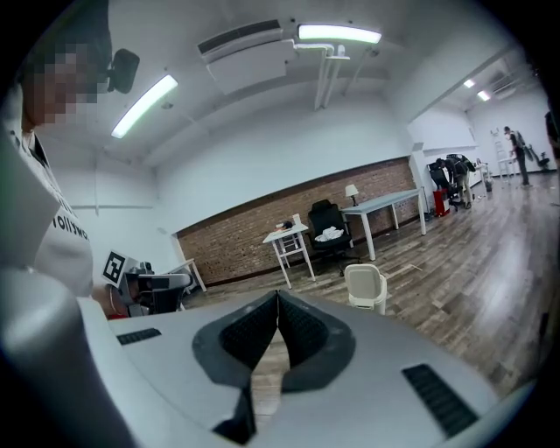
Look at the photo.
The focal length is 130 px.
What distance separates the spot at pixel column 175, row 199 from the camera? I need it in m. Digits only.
2.39
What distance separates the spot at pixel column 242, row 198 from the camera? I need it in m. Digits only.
2.30
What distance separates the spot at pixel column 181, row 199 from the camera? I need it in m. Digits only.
2.38
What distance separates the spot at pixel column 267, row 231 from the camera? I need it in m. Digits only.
2.46
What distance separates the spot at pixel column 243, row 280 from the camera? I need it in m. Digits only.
2.51
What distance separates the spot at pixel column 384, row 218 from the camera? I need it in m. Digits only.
2.28
